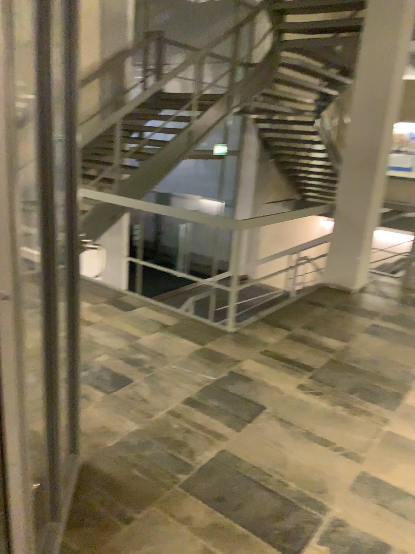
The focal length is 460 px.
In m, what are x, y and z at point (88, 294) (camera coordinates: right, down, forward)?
(-1.06, 0.21, 4.14)

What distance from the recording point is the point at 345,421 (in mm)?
2588

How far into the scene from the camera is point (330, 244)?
193 inches

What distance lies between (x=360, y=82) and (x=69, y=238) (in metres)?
3.98

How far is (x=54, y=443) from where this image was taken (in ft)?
4.66

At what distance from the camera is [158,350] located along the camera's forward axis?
3.27m

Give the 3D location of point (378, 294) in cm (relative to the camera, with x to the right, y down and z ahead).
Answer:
(183, 25, 491)

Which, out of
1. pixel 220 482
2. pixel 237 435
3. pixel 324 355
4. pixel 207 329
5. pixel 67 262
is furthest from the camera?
pixel 207 329

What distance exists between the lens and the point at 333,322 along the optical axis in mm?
4062

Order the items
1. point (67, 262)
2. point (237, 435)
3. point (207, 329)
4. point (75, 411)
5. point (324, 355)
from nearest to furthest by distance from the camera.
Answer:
point (67, 262) → point (75, 411) → point (237, 435) → point (324, 355) → point (207, 329)

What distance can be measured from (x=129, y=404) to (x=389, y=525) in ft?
4.61

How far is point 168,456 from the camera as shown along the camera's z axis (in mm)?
2193

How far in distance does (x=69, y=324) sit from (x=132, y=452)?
921mm

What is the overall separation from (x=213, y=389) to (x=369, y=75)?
3.42m

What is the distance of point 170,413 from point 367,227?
3.28m

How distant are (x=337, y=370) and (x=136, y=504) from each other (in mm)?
1785

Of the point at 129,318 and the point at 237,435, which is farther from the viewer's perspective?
the point at 129,318

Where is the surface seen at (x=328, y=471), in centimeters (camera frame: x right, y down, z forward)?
(58, 95, 218)

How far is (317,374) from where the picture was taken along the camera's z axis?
3.11 m

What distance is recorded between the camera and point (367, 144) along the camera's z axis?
182 inches

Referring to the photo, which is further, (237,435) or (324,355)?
(324,355)

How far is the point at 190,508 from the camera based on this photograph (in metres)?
1.89

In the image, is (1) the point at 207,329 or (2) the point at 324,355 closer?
(2) the point at 324,355
